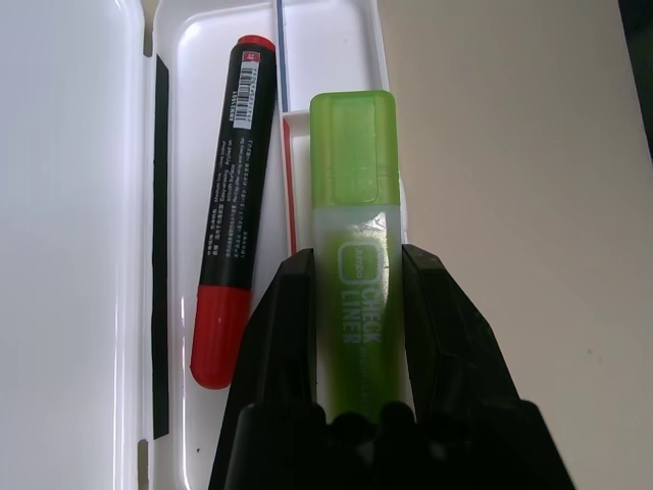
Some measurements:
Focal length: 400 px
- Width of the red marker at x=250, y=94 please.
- The span of the red marker at x=250, y=94 from edge to edge is 1.7 centimeters.
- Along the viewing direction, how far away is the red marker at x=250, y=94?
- The estimated depth of the red marker at x=250, y=94 from the camera is 14.4 centimeters.
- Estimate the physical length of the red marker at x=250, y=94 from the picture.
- The longest measurement of the red marker at x=250, y=94 is around 12.5 centimeters.
